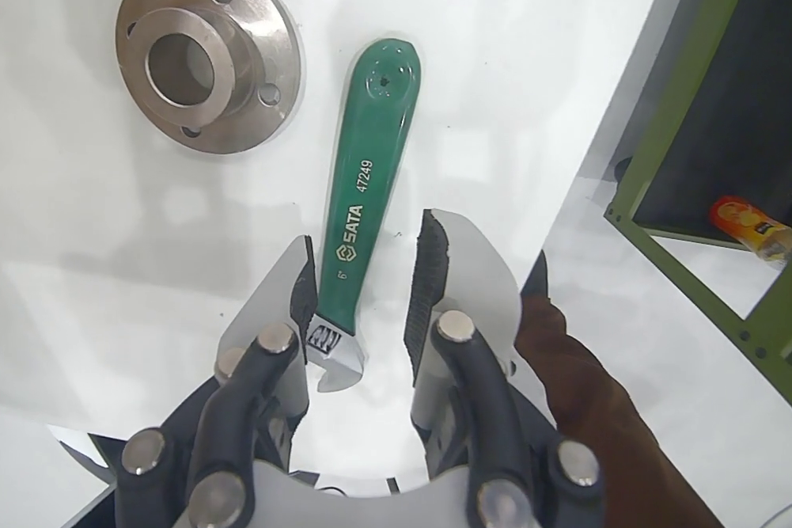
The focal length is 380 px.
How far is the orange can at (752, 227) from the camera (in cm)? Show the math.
Actual size: about 6.3 cm
Edge pixels: (742, 245), (763, 211)
Apparent size = sqrt((763 - 742)^2 + (245 - 211)^2) = 40 px
Depth = focal length * actual size / apparent size = 380 * 6.3 / 40 = 59.9 cm
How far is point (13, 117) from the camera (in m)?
0.133
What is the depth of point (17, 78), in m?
0.126
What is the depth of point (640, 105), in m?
0.669
